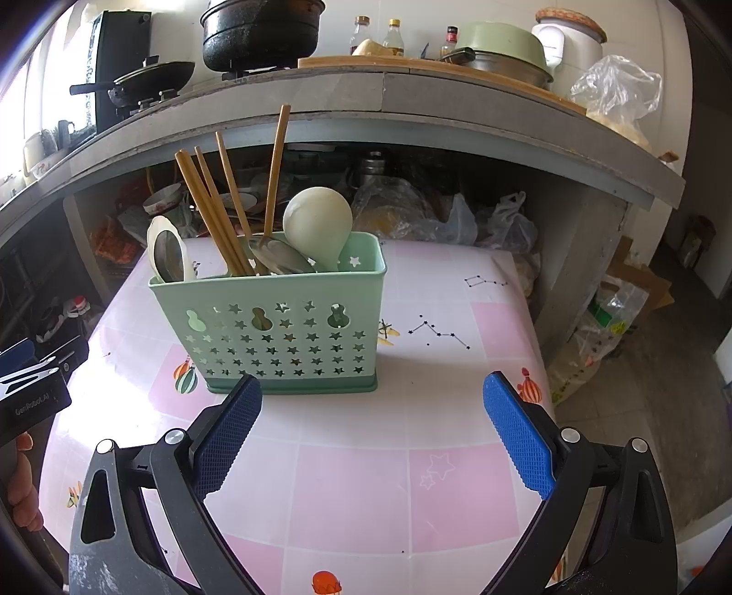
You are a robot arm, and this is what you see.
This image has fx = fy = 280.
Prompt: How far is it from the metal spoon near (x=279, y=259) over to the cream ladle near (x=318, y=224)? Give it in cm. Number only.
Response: 4.0

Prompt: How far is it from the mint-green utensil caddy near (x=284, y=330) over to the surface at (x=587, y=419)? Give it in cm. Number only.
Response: 102.2

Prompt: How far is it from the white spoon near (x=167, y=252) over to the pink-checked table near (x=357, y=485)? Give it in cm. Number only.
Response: 24.2

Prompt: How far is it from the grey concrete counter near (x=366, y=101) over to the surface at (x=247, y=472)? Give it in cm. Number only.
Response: 42.8

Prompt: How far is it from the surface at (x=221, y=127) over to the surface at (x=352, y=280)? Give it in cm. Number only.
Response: 35.4

